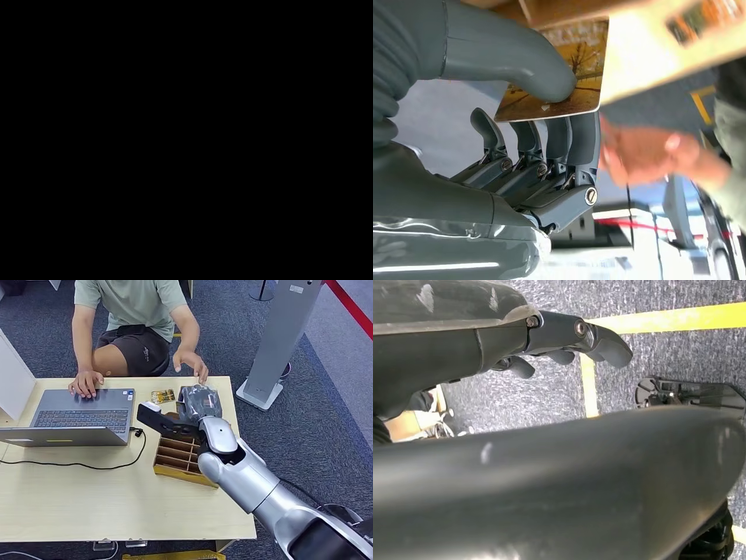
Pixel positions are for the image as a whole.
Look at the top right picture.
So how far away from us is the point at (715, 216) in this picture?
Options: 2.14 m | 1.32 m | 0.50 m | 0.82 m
1.32 m
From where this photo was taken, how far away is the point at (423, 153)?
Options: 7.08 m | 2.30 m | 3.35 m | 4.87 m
2.30 m
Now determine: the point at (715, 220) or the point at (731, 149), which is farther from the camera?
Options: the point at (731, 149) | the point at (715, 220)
the point at (715, 220)
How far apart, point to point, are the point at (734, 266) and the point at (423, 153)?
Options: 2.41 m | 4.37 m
2.41 m
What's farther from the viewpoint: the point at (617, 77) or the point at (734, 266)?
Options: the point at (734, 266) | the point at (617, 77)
the point at (734, 266)
